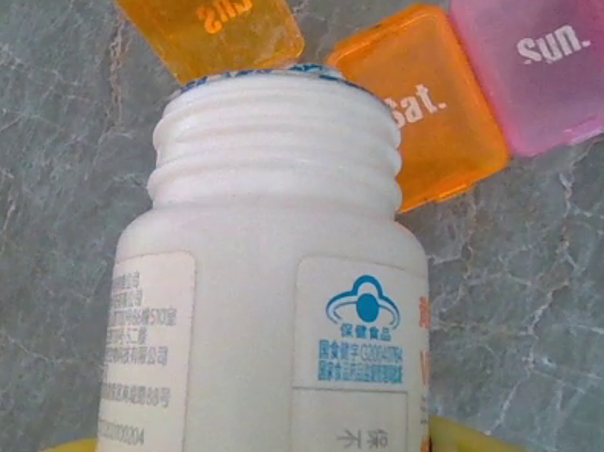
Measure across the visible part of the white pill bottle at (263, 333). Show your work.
True span ~ 3.9 cm
Endpoints: (109, 332), (427, 335)
Span in pixels = sqrt((427 - 109)**2 + (335 - 332)**2) = 318 px
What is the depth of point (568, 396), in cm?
14.5
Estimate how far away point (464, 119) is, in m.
0.126
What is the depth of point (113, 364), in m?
0.073
